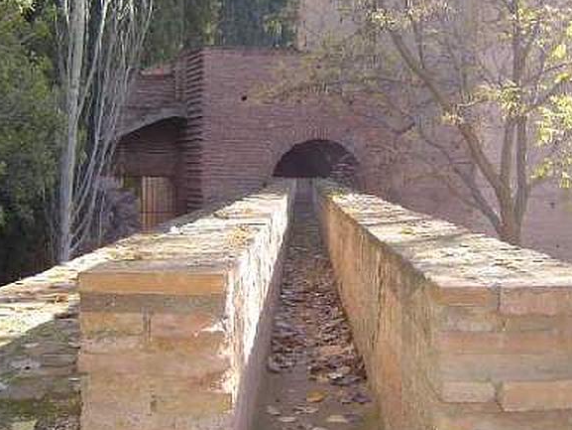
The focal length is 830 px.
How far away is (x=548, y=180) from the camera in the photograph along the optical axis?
49.0ft

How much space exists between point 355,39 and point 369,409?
9032 mm

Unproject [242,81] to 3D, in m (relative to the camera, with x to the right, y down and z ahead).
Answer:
(-0.85, -2.59, 16.33)

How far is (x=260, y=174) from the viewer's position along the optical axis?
16.3 meters

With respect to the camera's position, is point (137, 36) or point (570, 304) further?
point (137, 36)

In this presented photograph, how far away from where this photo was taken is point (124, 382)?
8.30 feet

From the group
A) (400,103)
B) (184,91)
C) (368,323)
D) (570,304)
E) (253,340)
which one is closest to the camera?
(570,304)

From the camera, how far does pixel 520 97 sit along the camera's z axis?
1102 cm

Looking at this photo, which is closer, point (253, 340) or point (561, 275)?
point (561, 275)

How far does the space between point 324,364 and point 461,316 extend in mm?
2751

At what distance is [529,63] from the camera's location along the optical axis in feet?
39.3

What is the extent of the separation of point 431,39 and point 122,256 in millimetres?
10409

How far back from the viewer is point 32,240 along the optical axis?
45.3ft

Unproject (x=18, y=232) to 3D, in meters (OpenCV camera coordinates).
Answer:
(-4.34, 0.29, 13.74)

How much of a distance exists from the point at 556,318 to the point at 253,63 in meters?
14.3

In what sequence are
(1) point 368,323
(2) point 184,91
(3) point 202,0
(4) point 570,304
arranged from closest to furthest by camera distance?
(4) point 570,304, (1) point 368,323, (2) point 184,91, (3) point 202,0

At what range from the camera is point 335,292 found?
24.7 ft

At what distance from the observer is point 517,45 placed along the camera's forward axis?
1121 cm

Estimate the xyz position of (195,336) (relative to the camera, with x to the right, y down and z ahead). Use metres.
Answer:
(-0.27, 0.36, 2.50)

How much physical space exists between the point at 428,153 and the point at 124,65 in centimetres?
566

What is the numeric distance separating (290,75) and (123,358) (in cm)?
1110

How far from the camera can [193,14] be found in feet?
72.5
